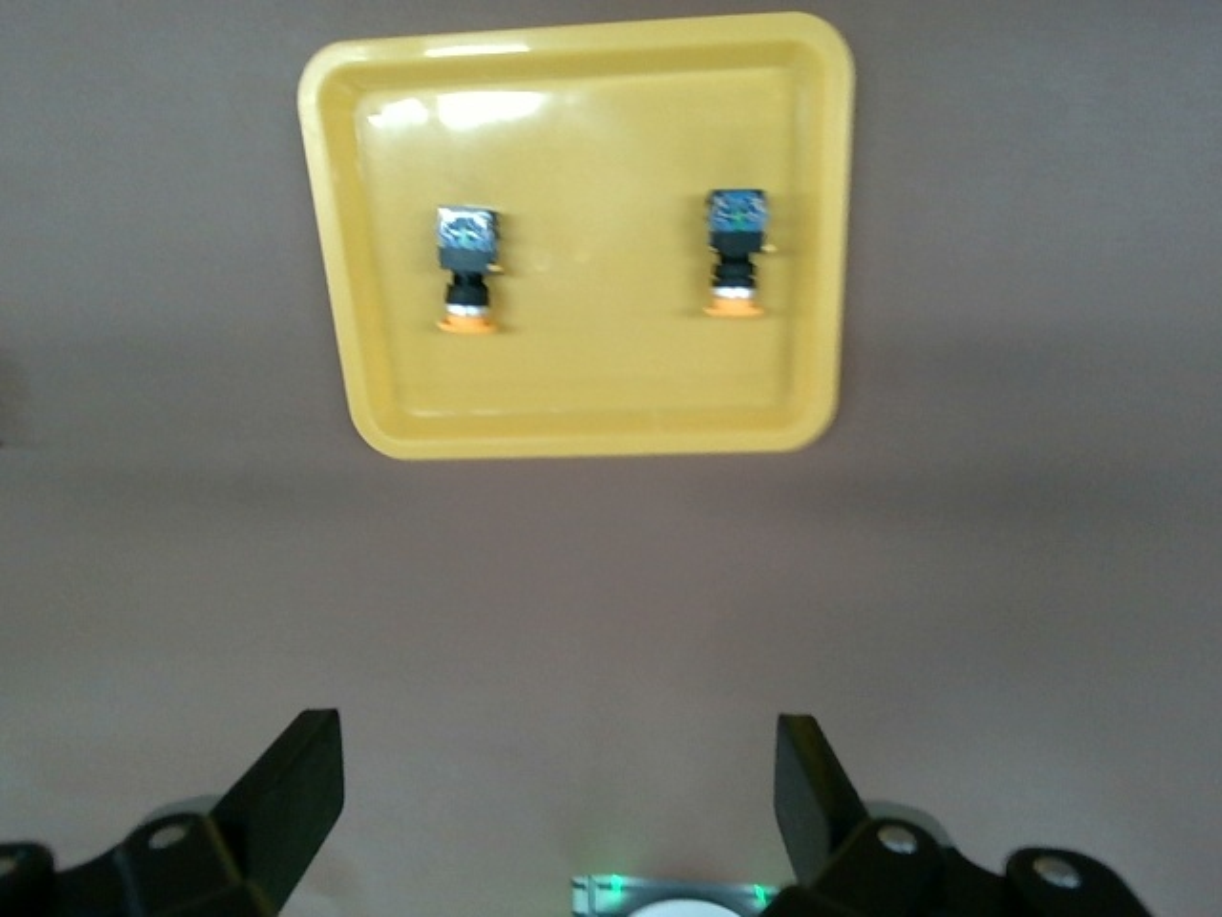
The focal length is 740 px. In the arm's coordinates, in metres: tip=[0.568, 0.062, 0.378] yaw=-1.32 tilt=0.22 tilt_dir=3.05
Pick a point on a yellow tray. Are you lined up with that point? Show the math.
Yellow tray: pixel (592, 390)
Going straight down, the gripper lands at: (634, 376)
Offset right in the image ~ -0.029 m
Offset up in the image ~ -0.010 m
Image right, in the arm's axes = (cos(yaw), sin(yaw)) = (cos(-1.32), sin(-1.32)) = (0.248, -0.969)
Image up, in the arm's axes = (-sin(yaw), cos(yaw)) = (0.969, 0.248)
Move = offset right * image right + offset up * image up = -0.029 * (0.248, -0.969) + (-0.010) * (0.969, 0.248) = (-0.017, 0.026) m
New position = tip + move = (0.568, 0.062) + (-0.017, 0.026) = (0.551, 0.088) m
Distance to move = sqrt((-0.017)**2 + 0.026**2) = 0.031 m
Lined up (within 0.02 m)? 0.031 >= 0.02, so no
